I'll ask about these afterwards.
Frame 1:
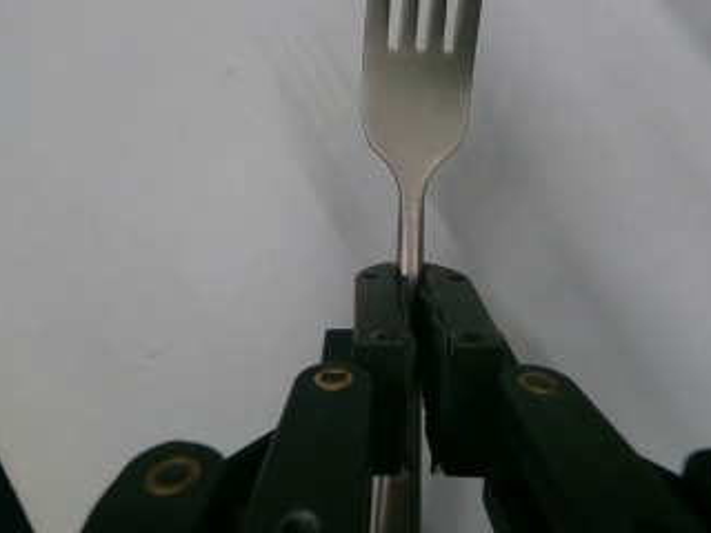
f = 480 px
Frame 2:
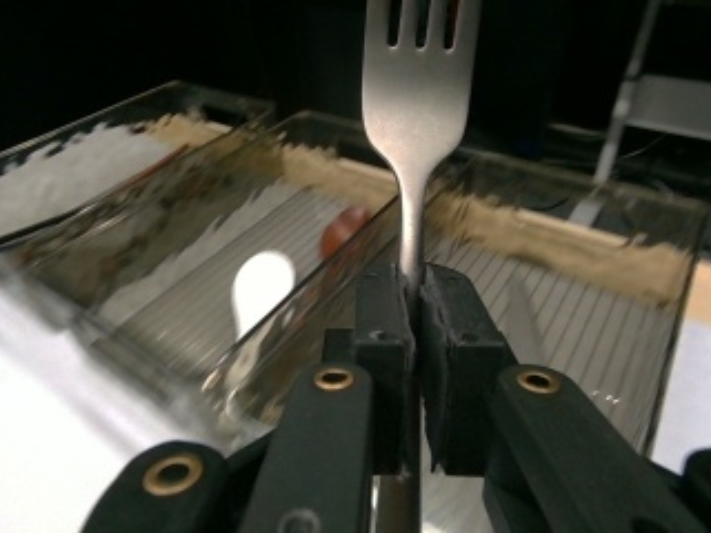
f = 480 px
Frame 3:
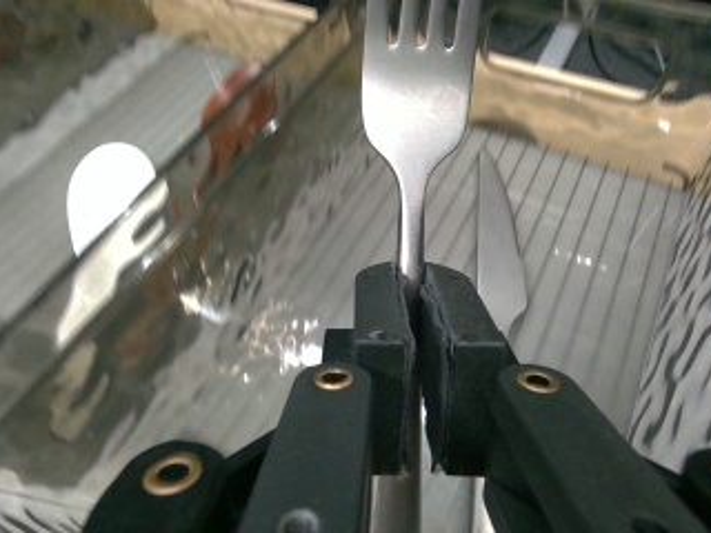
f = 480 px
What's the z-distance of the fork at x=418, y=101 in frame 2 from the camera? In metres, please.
0.083 m.
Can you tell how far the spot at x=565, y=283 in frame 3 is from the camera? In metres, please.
0.209 m.
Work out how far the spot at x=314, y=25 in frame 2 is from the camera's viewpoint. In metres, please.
1.288 m.
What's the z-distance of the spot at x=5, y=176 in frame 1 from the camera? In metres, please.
0.141 m.
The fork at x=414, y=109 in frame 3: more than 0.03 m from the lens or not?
Yes.
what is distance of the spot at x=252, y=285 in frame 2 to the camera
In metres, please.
0.347 m.
